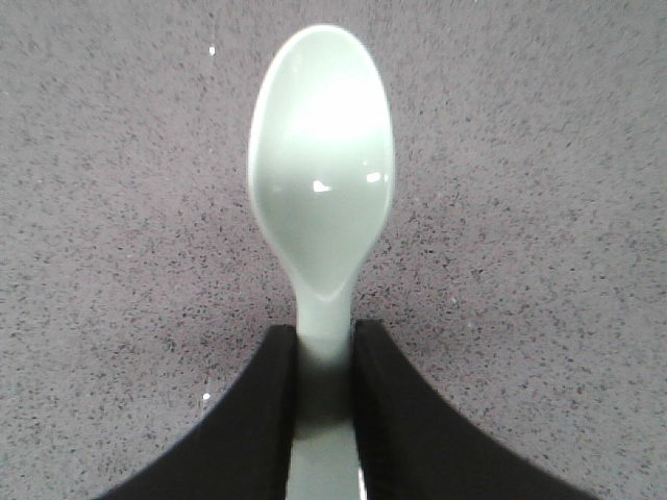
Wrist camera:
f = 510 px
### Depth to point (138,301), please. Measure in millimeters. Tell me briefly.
Point (138,301) sits about 322 mm away.

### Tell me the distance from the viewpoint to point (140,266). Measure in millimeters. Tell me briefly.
Point (140,266) sits about 328 mm away.

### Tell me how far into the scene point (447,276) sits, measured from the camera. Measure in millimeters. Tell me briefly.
330 mm, roughly.

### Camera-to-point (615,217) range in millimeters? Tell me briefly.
Looks like 342 mm.

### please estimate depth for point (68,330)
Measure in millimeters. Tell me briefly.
Estimated at 317 mm.

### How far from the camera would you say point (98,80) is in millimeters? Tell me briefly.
Estimated at 364 mm.

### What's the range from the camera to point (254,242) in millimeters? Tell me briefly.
That's 334 mm.

